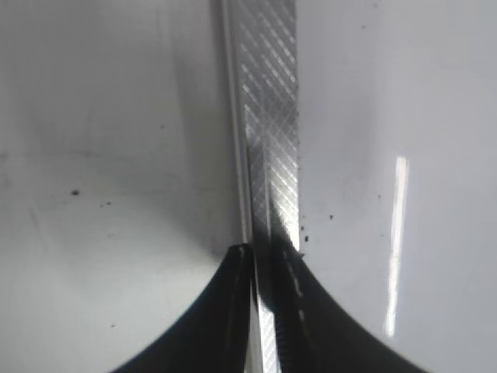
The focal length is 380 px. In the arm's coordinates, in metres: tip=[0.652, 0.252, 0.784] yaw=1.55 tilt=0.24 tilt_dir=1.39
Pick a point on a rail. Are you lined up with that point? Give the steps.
Rail: pixel (268, 155)
Going straight down, the gripper lands at: (257, 278)
Error right in the image ~ 0.003 m
Error up in the image ~ 0.040 m
Image right, in the arm's axes = (cos(yaw), sin(yaw)) = (cos(1.55), sin(1.55)) = (0.021, 1.000)
Image up, in the arm's axes = (-sin(yaw), cos(yaw)) = (-1.000, 0.021)
Move = error right * image right + error up * image up = 0.003 * (0.021, 1.000) + 0.040 * (-1.000, 0.021) = (-0.040, 0.004) m
Goal = tip + move = (0.652, 0.252) + (-0.040, 0.004) = (0.612, 0.256) m
Distance to move = sqrt((-0.040)**2 + 0.004**2) = 0.040 m
Lined up (within 0.02 m)? 0.040 >= 0.02, so no
